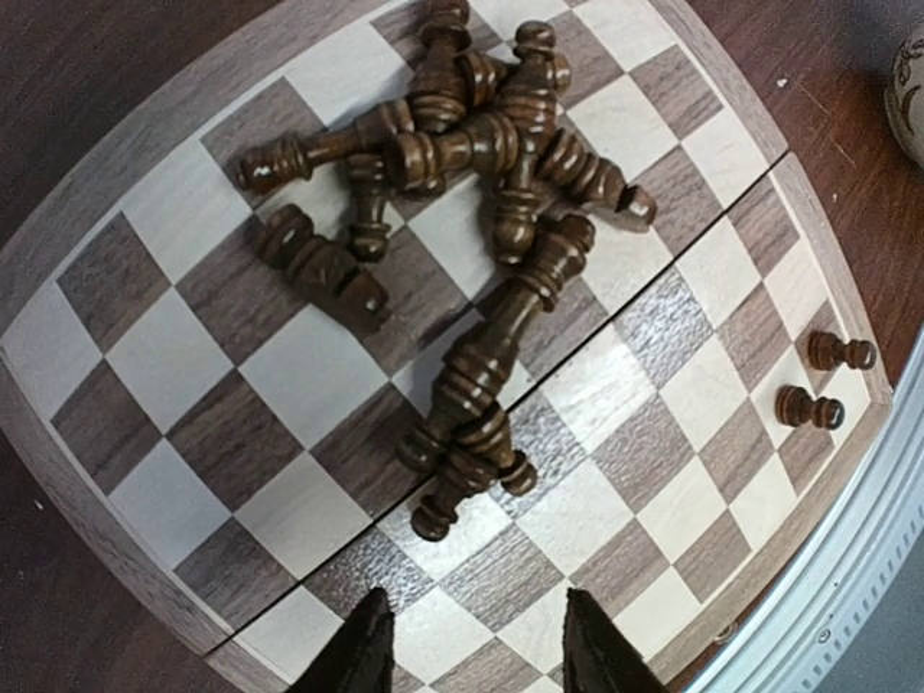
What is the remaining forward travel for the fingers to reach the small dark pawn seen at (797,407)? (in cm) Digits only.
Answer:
7.0
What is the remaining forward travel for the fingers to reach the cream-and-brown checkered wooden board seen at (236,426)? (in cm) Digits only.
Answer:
4.0
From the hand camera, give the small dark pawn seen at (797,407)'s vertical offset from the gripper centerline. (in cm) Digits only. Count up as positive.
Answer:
0.8
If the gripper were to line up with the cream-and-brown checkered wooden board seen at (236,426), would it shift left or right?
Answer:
left
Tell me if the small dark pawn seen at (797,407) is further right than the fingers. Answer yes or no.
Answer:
Yes.
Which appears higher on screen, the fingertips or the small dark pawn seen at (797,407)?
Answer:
The small dark pawn seen at (797,407).
